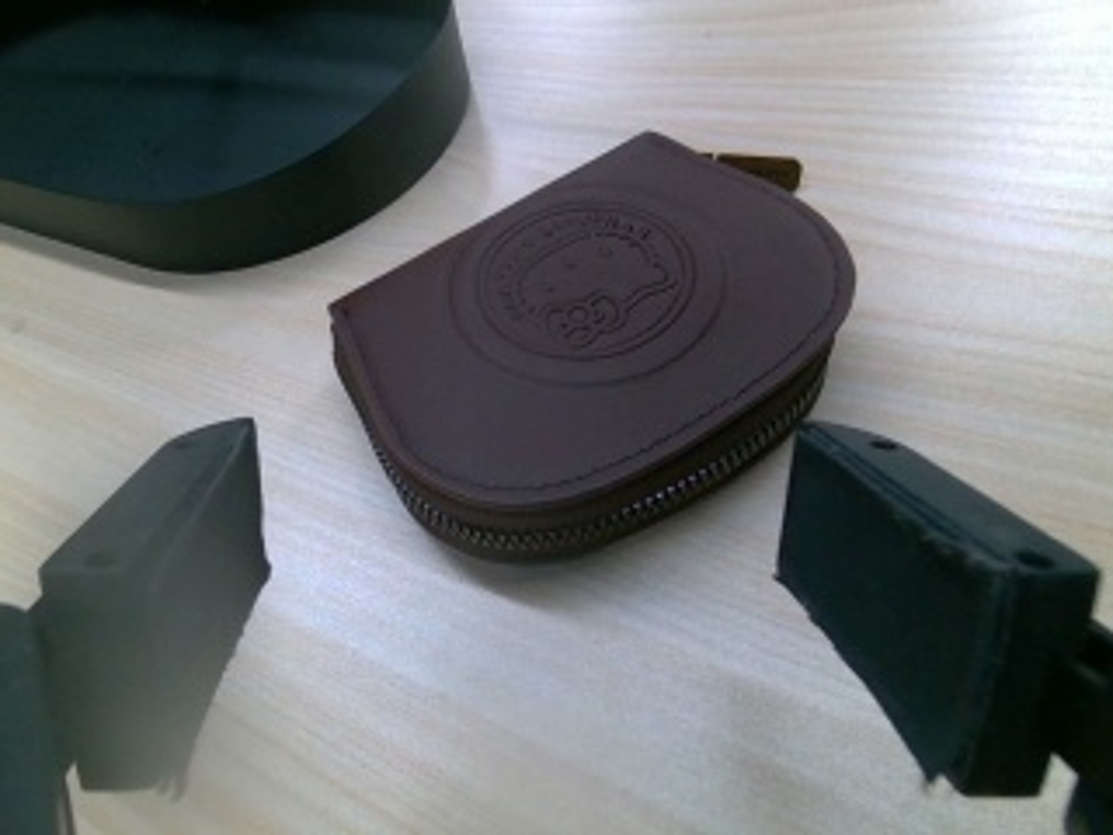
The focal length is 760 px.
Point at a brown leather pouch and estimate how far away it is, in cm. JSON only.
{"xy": [582, 356], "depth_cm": 15.4}
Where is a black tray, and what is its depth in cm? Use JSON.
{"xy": [175, 130], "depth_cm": 29.6}
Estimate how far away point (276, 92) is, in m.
0.294
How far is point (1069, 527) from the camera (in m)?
0.141
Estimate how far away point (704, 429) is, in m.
0.139
